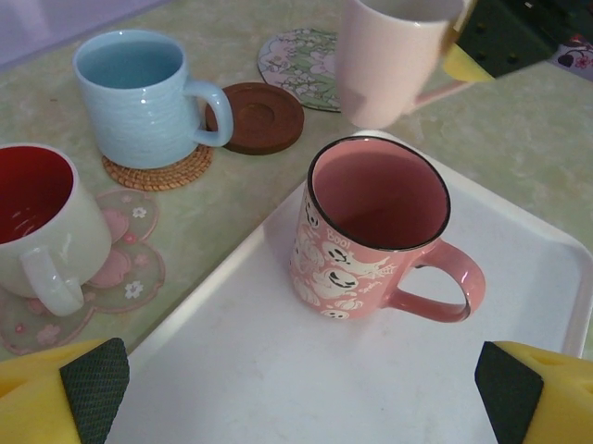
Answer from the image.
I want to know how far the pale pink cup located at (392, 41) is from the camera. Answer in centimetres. 24
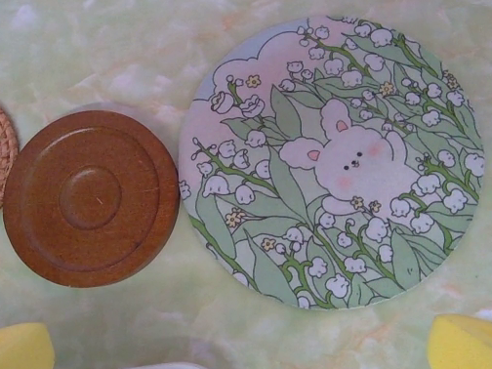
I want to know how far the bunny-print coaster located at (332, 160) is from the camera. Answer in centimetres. 23
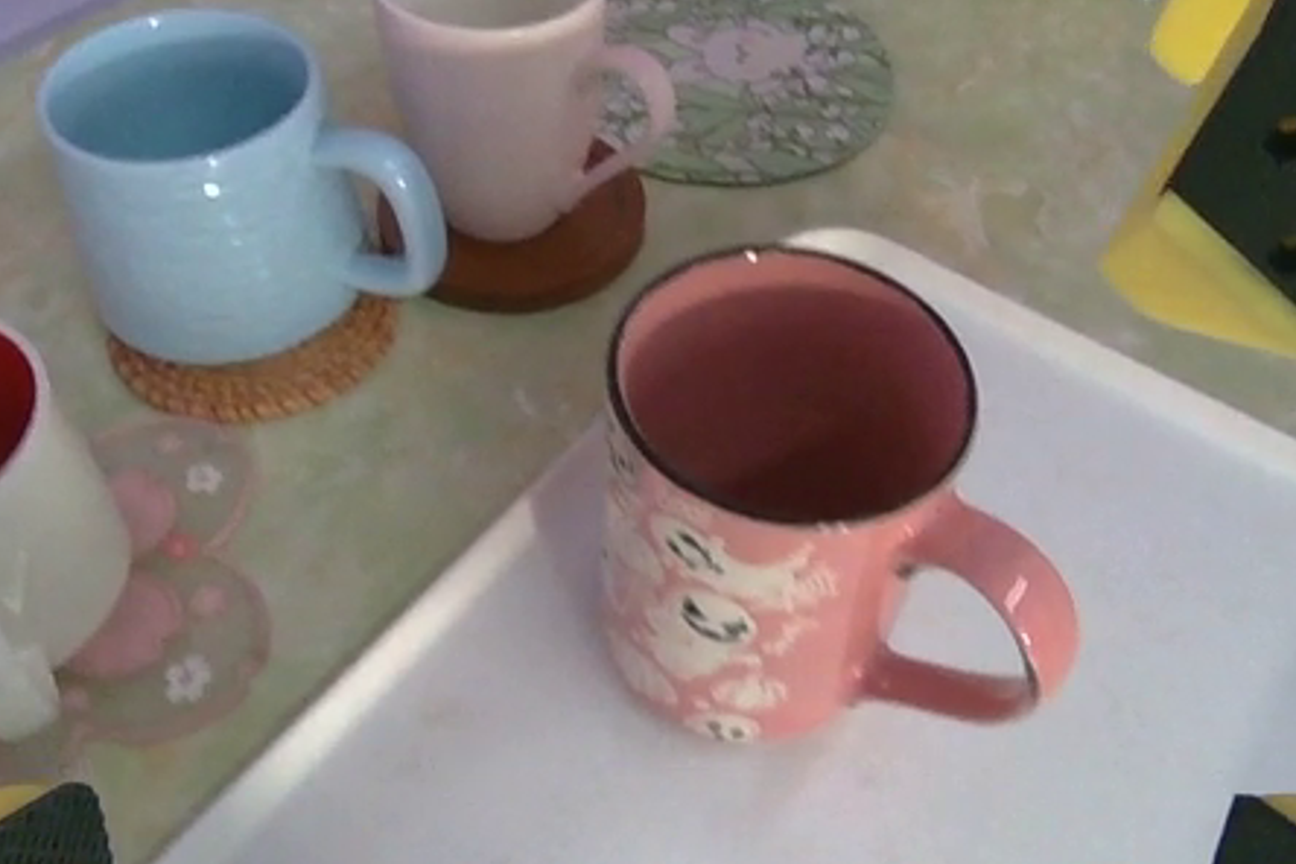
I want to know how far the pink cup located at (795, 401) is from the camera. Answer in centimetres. 32
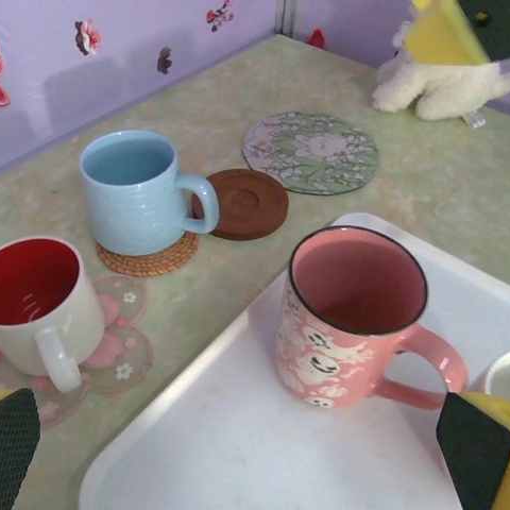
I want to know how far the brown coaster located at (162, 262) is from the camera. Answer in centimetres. 42
